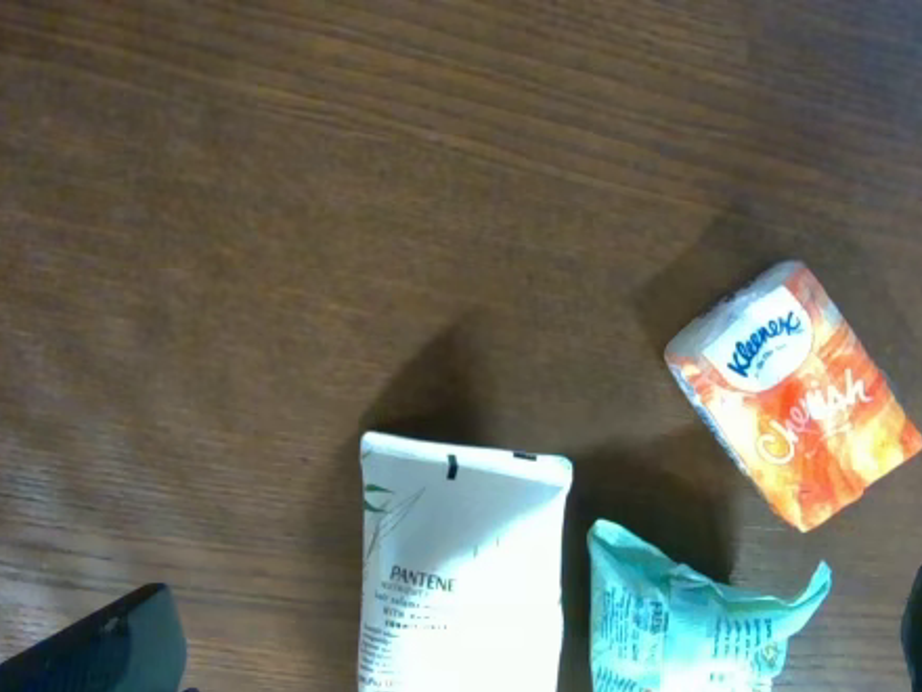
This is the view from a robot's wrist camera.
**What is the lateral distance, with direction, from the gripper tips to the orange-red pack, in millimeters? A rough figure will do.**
right 81

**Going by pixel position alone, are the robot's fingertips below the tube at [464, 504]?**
yes

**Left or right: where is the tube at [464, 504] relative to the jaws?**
left

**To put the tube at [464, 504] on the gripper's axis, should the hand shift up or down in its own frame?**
down

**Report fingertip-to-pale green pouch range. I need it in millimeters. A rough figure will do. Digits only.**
127

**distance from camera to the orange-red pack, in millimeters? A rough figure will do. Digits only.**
216

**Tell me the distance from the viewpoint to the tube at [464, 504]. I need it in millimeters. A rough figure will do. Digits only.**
204

